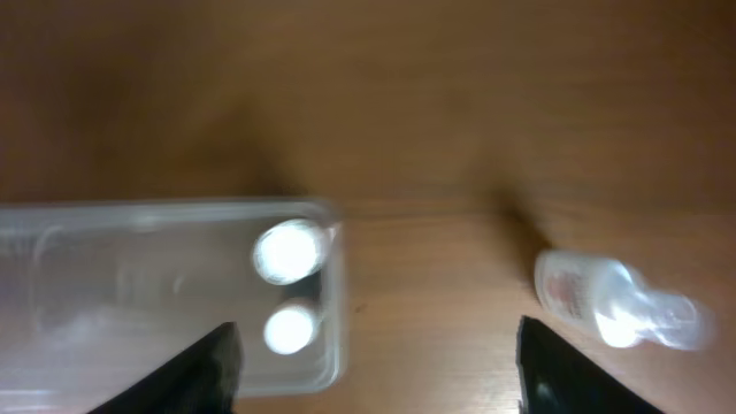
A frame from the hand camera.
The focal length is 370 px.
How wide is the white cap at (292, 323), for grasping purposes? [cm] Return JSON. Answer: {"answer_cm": 3.6}
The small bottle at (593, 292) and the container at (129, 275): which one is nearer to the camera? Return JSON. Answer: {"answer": "small bottle"}
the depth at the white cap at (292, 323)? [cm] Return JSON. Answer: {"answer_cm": 24.0}
